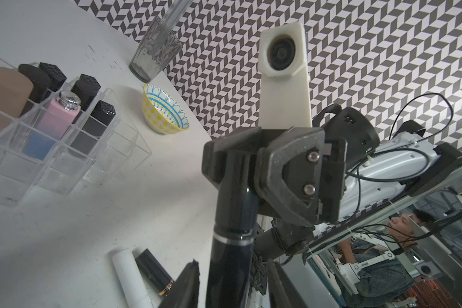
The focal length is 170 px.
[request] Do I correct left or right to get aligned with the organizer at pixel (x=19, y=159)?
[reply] left
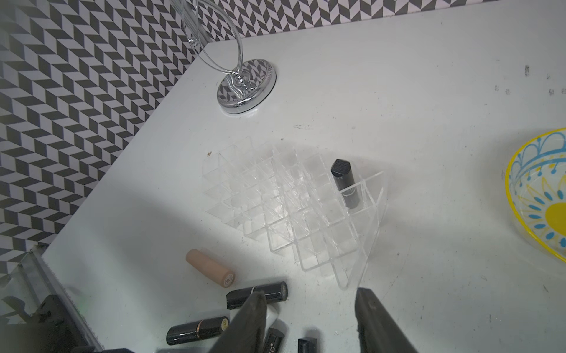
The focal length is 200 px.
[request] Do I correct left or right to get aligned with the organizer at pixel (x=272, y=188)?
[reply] left
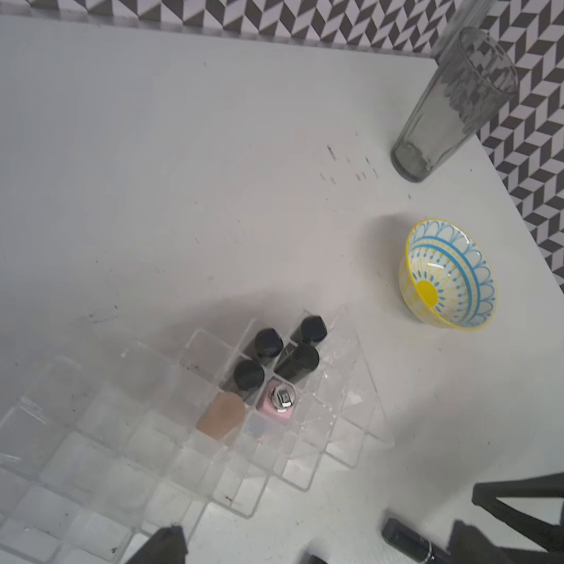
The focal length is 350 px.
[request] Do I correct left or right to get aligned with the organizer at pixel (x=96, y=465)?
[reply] left
